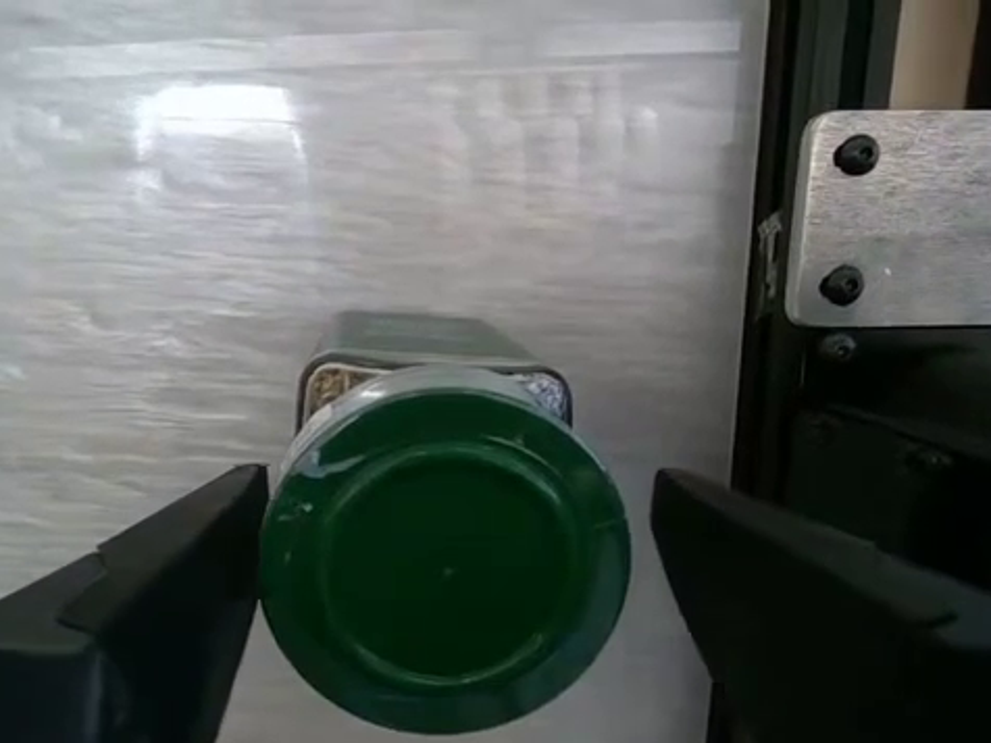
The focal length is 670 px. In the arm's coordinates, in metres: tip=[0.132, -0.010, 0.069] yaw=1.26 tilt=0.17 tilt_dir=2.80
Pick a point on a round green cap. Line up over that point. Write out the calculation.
Round green cap: pixel (446, 546)
Where the gripper would land: (463, 492)
Offset right in the picture ≈ -0.005 m
Offset up in the picture ≈ 0.005 m (measured in the arm's xy plane; from this camera angle, the point appears below the landing spot)
Picture right, in the arm's axes = (cos(yaw), sin(yaw)) = (cos(1.26), sin(1.26)) = (0.306, 0.952)
Picture up, in the arm's axes = (-sin(yaw), cos(yaw)) = (-0.952, 0.306)
Move = offset right × picture right + offset up × picture up = -0.005 × (0.306, 0.952) + 0.005 × (-0.952, 0.306) = (-0.006, -0.003) m
Goal = tip + move = (0.132, -0.010) + (-0.006, -0.003) = (0.126, -0.013) m
Distance to move = √((-0.006)² + (-0.003)²) = 0.007 m
Lined up before moving (within 0.02 m)? 0.007 < 0.02, so yes
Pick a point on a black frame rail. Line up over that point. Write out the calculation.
Black frame rail: pixel (773, 315)
Where the gripper would land: (463, 492)
Offset right in the picture ≈ 0.088 m
Offset up in the picture ≈ 0.022 m
Picture right, in the arm's axes = (cos(yaw), sin(yaw)) = (cos(1.26), sin(1.26)) = (0.306, 0.952)
Picture up, in the arm's axes = (-sin(yaw), cos(yaw)) = (-0.952, 0.306)
Move = offset right × picture right + offset up × picture up = 0.088 × (0.306, 0.952) + 0.022 × (-0.952, 0.306) = (0.006, 0.091) m
Goal = tip + move = (0.132, -0.010) + (0.006, 0.091) = (0.138, 0.081) m
Distance to move = √(0.006² + 0.091²) = 0.091 m
Lined up before moving (within 0.02 m)? 0.091 ≥ 0.02, so no
